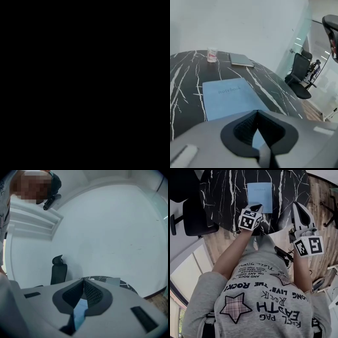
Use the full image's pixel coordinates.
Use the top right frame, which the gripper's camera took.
Work out how far the spot at (x=249, y=87) is from the camera's viewpoint. Use a full sentence.
The spot at (x=249, y=87) lies at roughly 0.250 meters from the camera.
Work out how far the grey closed book @ (x=241, y=59) is from the camera's viewpoint. Use a full sentence.
The grey closed book @ (x=241, y=59) lies at roughly 0.437 meters from the camera.
Work out how far the notebook @ (x=231, y=97) is from the camera's viewpoint. Use a full sentence.
The notebook @ (x=231, y=97) lies at roughly 0.185 meters from the camera.
Work out how far the small white cup @ (x=212, y=54) is from the camera's viewpoint. Use a full sentence.
The small white cup @ (x=212, y=54) lies at roughly 0.276 meters from the camera.
Work out how far the spot at (x=307, y=109) is from the camera's viewpoint. Use a full sentence.
The spot at (x=307, y=109) lies at roughly 1.603 meters from the camera.
Work out how far the spot at (x=204, y=43) is from the camera's viewpoint. Use a full sentence.
The spot at (x=204, y=43) lies at roughly 0.399 meters from the camera.
